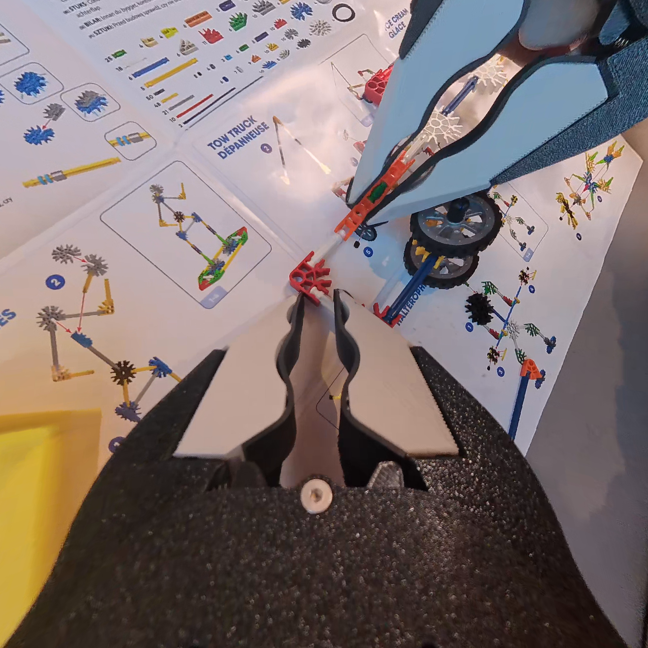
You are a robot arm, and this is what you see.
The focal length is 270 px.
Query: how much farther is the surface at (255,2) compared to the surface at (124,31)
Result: 3.1 cm
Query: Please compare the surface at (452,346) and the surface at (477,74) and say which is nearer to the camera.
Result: The surface at (452,346)
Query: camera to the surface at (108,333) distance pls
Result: 12.4 cm
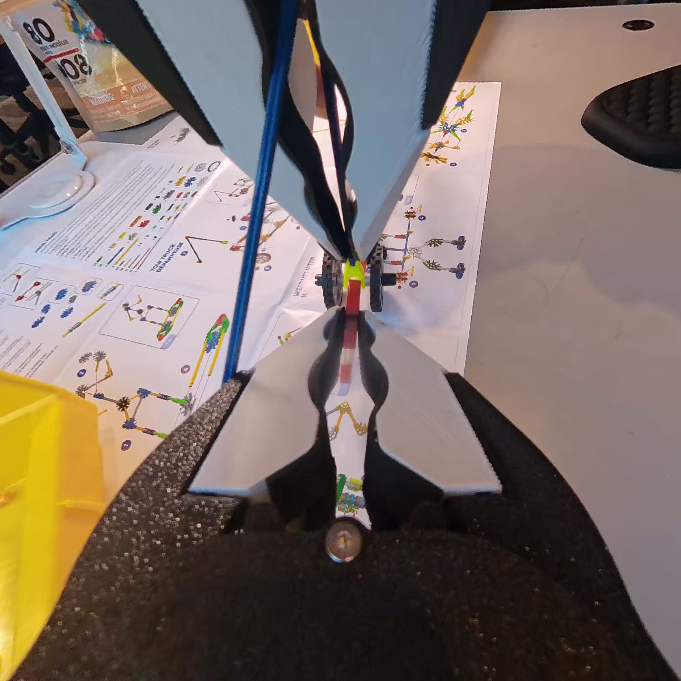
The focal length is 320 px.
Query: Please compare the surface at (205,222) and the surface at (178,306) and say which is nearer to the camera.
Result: The surface at (178,306)
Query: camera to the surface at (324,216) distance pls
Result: 11.6 cm
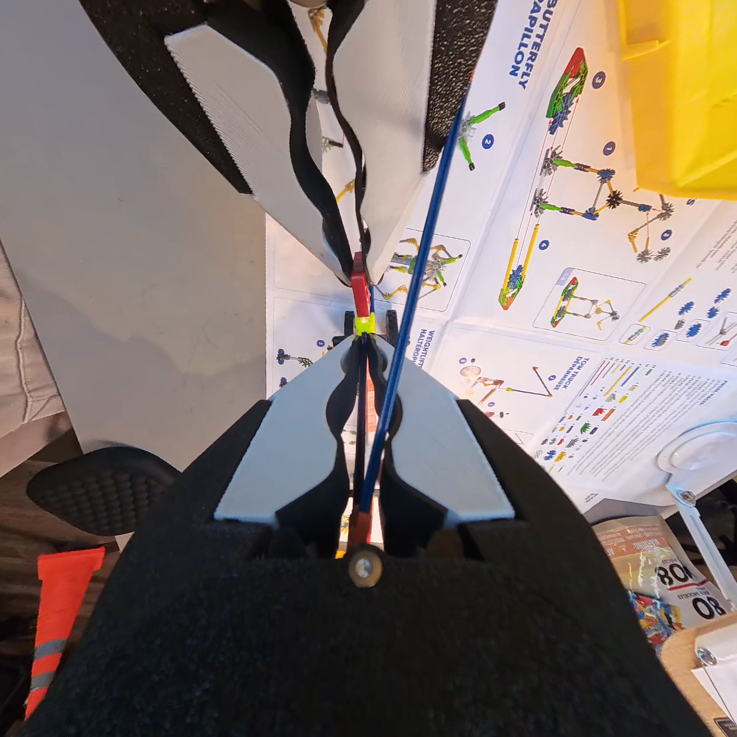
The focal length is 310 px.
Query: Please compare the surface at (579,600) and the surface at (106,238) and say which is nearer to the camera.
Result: The surface at (579,600)
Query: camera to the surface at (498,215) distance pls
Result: 20.4 cm
